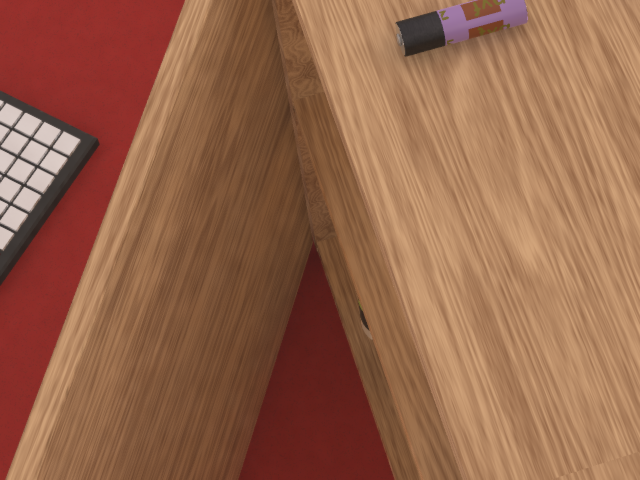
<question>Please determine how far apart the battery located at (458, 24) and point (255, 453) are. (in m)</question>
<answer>0.49 m</answer>
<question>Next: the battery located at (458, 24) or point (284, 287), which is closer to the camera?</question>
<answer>the battery located at (458, 24)</answer>
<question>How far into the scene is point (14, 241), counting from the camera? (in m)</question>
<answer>1.31 m</answer>
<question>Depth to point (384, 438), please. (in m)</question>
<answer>1.21 m</answer>
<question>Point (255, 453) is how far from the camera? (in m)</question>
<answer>1.23 m</answer>
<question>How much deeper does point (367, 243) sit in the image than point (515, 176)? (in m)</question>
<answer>0.23 m</answer>
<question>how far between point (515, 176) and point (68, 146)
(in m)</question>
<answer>0.60 m</answer>
